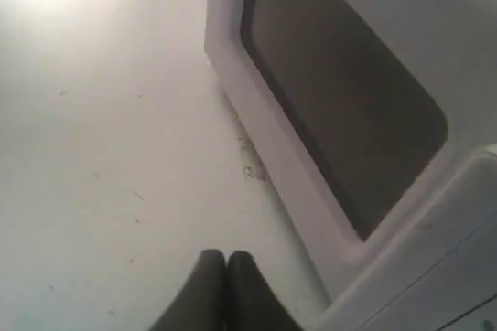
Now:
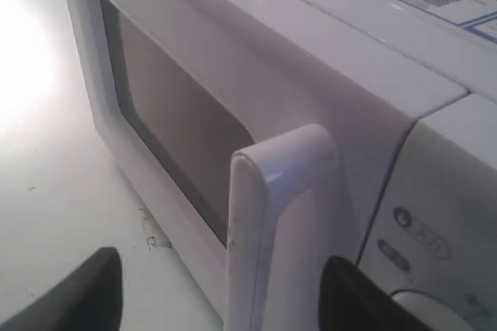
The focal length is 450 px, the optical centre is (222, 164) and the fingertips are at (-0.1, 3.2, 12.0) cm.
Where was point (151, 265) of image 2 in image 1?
[246, 194]
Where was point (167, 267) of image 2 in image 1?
[261, 199]
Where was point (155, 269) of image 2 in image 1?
[249, 198]
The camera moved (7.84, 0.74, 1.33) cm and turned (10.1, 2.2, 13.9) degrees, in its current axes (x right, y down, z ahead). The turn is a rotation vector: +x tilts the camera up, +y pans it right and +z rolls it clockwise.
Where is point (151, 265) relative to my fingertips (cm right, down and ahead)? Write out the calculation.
In image 1: (246, 194)
Lens distortion: small
Without the rotation = (246, 194) rotated by (-10.1, -2.2, -13.9) degrees = (246, 270)
Parallax in x = 246 − 151 = 95 px
Pixels from centre = 246 − 222 = 24 px
Depth = (focal length × move right − pixels from centre × move ahead) / parallax = (450 × 7.84 − 24 × 1.33) / 95 = (3528 − 31.92) / 95 = 3496.08 / 95 = 36.8 cm
Right of the camera = (x − centre x) × depth / focal length = (151 − 222) × 36.8 / 450 = -5.8 cm
Down from the camera = (y − centre y) × depth / focal length = (265 − 164) × 36.8 / 450 = 8.3 cm
From the fingertips = (right, down, depth) − fingertips = (-5.8, 8.3, 36.8) − (-0.1, 3.2, 12.0) = (-5.7, 5.1, 24.8) cm
Is that point where the fingertips would close? no
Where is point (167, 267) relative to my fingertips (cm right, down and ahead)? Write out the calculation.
In image 1: (261, 199)
Lens distortion: small
Without the rotation = (261, 199) rotated by (-10.1, -2.2, -13.9) degrees = (262, 271)
Parallax in x = 262 − 167 = 95 px
Pixels from centre = 262 − 222 = 40 px
Depth = (focal length × move right − pixels from centre × move ahead) / parallax = (450 × 7.84 − 40 × 1.33) / 95 = (3528 − 53.2) / 95 = 3474.8 / 95 = 36.6 cm
Right of the camera = (x − centre x) × depth / focal length = (167 − 222) × 36.6 / 450 = -4.5 cm
Down from the camera = (y − centre y) × depth / focal length = (267 − 164) × 36.6 / 450 = 8.4 cm
From the fingertips = (right, down, depth) − fingertips = (-4.5, 8.4, 36.6) − (-0.1, 3.2, 12.0) = (-4.4, 5.2, 24.6) cm
Is that point where the fingertips would close? no
